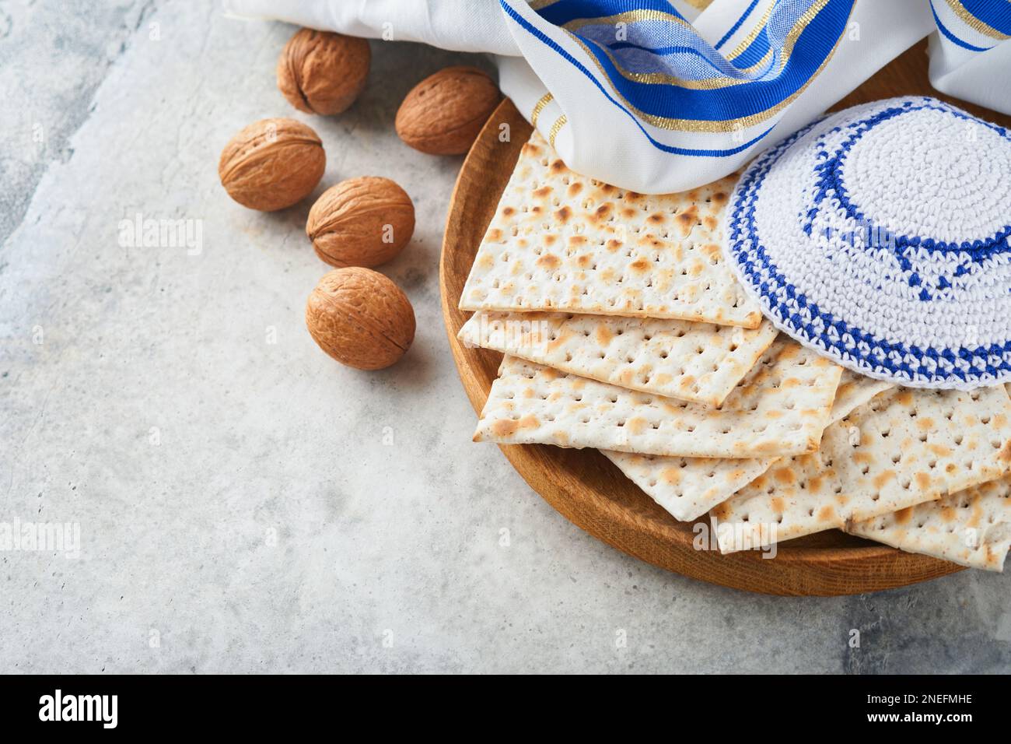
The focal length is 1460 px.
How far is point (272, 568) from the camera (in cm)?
54.2
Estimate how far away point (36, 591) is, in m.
0.543
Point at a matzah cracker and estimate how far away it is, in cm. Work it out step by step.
Pixel: (659, 419)
Endpoints: (481, 419), (829, 407)
Size in pixels = sqrt((829 - 481)**2 + (419 - 407)**2) = 348 px
Actual size ~ 12.0 cm
Depth = focal length * actual size / size in pixels = 1460 * 12.0 / 348 = 50.3 cm
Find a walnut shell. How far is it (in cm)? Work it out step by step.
Pixel: (360, 318)
Endpoints: (314, 289), (407, 349)
Size in pixels = sqrt((407 - 314)**2 + (349 - 289)**2) = 111 px
Actual size ~ 4.3 cm
Depth = focal length * actual size / size in pixels = 1460 * 4.3 / 111 = 56.6 cm
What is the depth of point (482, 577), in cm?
53.7
